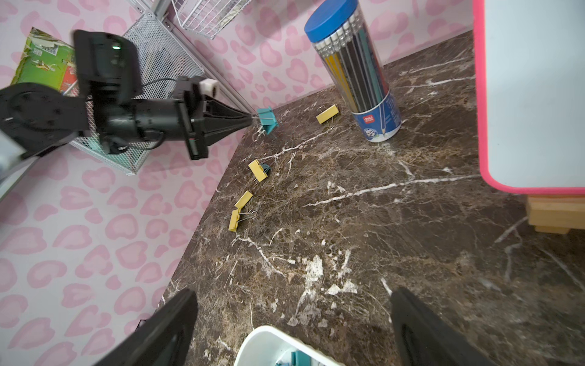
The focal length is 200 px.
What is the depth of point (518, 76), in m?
0.141
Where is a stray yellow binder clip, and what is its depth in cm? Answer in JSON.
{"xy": [236, 211], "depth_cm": 51.5}
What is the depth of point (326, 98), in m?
0.541
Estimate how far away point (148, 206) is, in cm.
61.1
